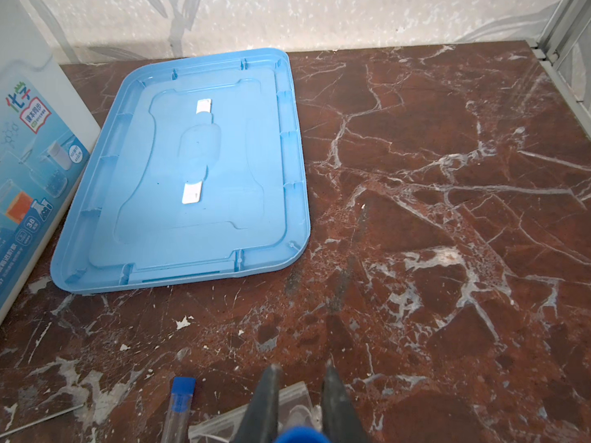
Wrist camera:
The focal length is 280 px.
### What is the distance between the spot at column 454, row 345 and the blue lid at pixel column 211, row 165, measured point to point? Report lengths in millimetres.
Roughly 285 millimetres in a straight line.

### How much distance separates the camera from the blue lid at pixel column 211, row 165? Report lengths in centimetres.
Roughly 32.0 centimetres.

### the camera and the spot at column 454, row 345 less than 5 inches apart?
No.

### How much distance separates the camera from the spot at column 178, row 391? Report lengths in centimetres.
It's roughly 20.2 centimetres from the lens.

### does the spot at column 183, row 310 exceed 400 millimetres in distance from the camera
No.

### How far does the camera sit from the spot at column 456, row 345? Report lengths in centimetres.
21.1 centimetres, roughly.

